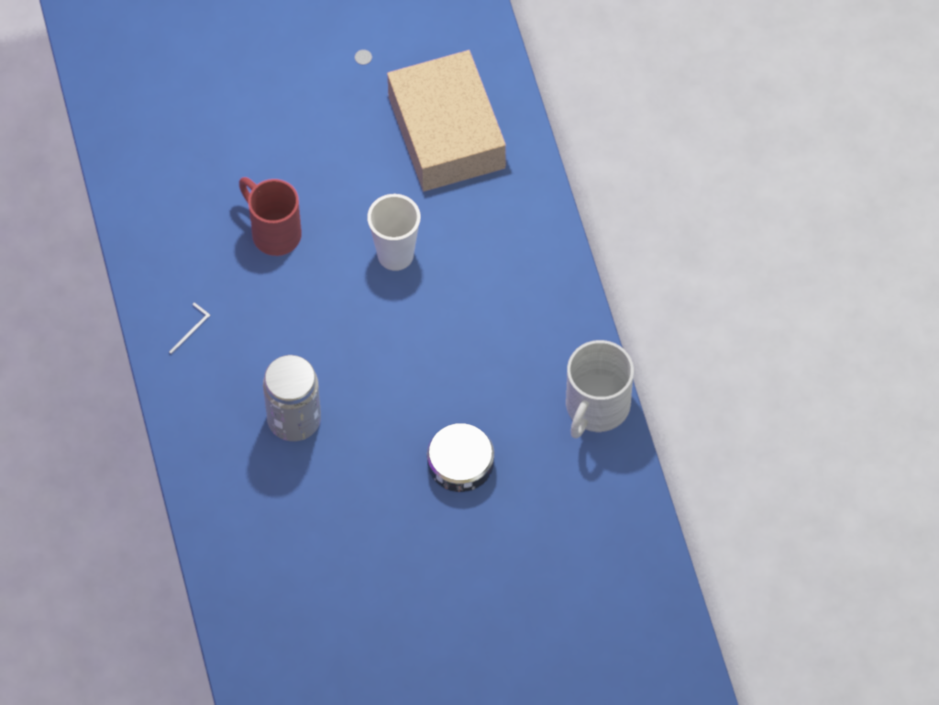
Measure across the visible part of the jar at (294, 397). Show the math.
Actual span ≈ 6.7 cm
Edge pixels: (265, 401), (318, 395)
Span in the image = √((318 - 265)² + (401 - 395)²) = 53 px
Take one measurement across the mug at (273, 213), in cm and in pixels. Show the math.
Actual span ≈ 10.2 cm
Edge pixels: (265, 180), (284, 253)
Span in the image = √((284 - 265)² + (253 - 180)²) = 75 px
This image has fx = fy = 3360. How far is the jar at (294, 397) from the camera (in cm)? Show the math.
Distance from the camera = focal length × actual span / span in the image = 3360 × 6.7 / 53 = 424.8 cm
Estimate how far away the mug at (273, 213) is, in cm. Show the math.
Distance from the camera = focal length × actual span / span in the image = 3360 × 10.2 / 75 = 457.0 cm
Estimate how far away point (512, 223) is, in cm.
445.3
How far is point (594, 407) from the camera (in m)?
4.251
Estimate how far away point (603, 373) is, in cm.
434.1
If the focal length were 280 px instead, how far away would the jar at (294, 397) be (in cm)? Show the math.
Distance from the camera = focal length × actual span / span in the image = 280 × 6.7 / 53 = 35.4 cm
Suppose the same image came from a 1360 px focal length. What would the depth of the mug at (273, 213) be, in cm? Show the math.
Distance from the camera = focal length × actual span / span in the image = 1360 × 10.2 / 75 = 185.0 cm
